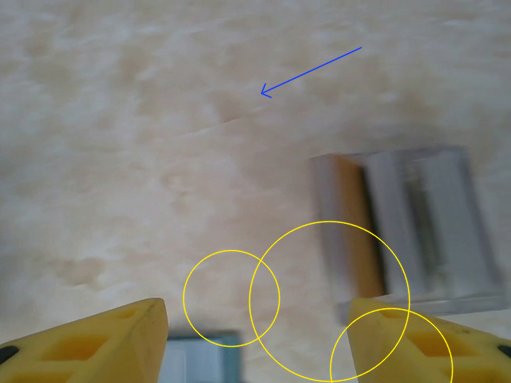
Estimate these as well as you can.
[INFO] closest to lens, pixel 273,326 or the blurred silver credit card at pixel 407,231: blurred silver credit card at pixel 407,231
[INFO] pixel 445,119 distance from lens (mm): 259
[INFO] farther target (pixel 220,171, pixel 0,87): pixel 0,87
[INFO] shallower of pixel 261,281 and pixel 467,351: pixel 467,351
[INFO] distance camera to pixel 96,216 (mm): 291
